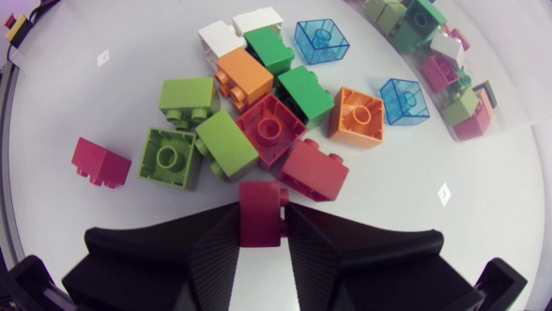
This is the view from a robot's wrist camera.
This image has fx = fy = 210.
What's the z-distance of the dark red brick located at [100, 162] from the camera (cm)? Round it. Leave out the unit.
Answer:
9
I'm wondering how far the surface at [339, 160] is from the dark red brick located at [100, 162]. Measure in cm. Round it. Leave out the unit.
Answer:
14
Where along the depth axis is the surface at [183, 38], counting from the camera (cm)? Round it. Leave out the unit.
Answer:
15
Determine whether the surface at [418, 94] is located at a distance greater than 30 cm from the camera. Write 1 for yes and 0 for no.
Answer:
0
